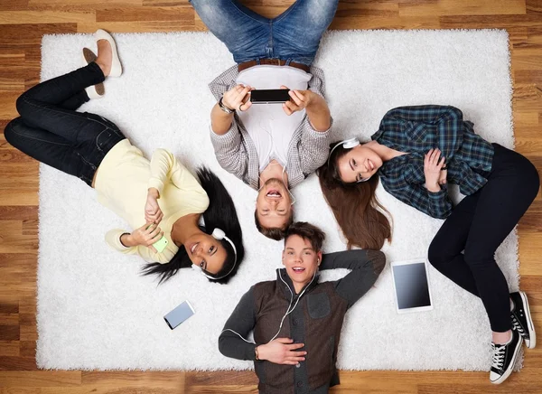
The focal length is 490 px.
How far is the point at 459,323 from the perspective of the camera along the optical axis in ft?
8.18

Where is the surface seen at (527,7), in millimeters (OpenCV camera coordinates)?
(1356, -999, 2607)

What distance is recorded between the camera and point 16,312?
258 cm

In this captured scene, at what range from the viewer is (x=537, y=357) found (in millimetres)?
2461

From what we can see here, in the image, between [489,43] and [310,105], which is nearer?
[310,105]

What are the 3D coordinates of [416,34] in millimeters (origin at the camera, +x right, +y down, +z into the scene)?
(767, -853, 2598)

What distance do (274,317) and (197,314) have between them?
1.40ft

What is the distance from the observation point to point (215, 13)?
2355 mm

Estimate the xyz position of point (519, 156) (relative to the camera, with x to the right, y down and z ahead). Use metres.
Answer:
(1.14, -0.18, 2.26)

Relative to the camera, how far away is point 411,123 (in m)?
2.30

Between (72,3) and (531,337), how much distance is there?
293 cm

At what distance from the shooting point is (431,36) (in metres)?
2.60

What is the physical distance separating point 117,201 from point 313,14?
51.1 inches

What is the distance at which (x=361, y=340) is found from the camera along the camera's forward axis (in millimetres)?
2492

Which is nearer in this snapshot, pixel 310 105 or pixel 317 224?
pixel 310 105

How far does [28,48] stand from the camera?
2.68 metres

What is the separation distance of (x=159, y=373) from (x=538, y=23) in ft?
8.82

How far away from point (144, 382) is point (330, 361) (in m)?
0.96

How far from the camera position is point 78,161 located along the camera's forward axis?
2.44 m

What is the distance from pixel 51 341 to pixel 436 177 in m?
2.09

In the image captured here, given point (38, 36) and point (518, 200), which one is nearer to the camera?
point (518, 200)
